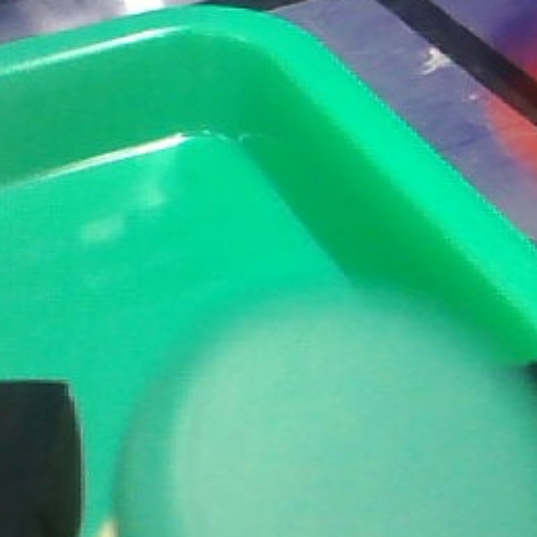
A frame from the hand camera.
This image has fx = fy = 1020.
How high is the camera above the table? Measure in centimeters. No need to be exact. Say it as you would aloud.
Seventeen centimetres
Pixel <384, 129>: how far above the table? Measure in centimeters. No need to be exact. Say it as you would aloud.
Three centimetres
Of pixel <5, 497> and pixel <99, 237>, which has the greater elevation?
Pixel <5, 497>
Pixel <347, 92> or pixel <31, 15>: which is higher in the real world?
Pixel <347, 92>
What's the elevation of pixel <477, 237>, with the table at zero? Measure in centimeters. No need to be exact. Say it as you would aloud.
Three centimetres
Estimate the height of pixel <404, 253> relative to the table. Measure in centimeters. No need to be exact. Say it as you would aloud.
Two centimetres
